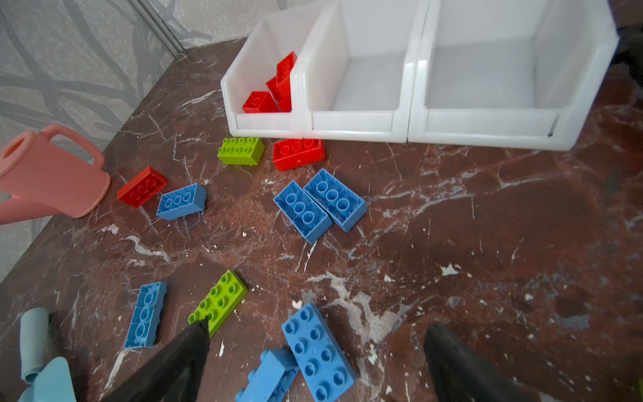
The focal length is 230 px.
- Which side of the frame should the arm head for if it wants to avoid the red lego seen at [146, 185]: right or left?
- Right.
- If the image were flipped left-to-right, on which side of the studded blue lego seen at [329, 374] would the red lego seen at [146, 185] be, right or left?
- Right.
